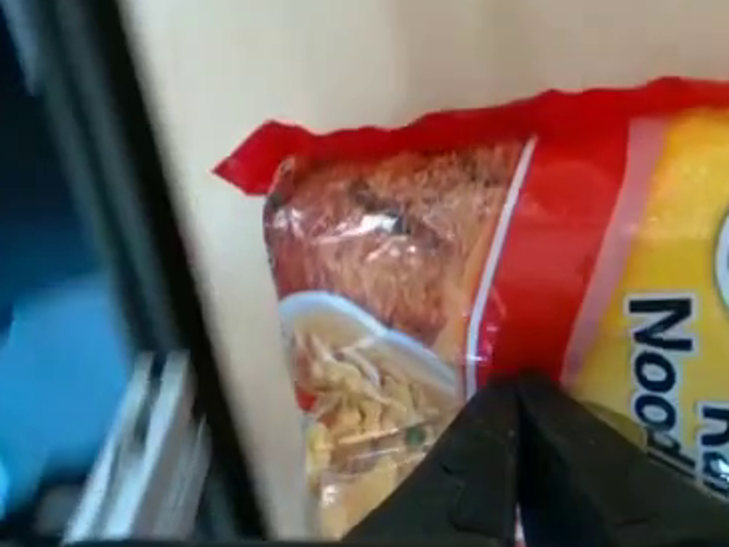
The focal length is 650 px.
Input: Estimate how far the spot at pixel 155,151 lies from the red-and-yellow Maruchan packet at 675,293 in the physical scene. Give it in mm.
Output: About 124 millimeters
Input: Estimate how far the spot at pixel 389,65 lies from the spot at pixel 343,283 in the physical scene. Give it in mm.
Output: About 45 millimeters
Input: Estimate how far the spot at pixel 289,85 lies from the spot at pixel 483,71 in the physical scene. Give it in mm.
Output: About 43 millimeters
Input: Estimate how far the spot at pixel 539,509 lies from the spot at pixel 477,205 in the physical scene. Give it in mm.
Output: About 45 millimeters
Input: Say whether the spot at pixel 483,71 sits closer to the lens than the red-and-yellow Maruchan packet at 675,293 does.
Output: No
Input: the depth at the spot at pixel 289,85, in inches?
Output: About 5 inches
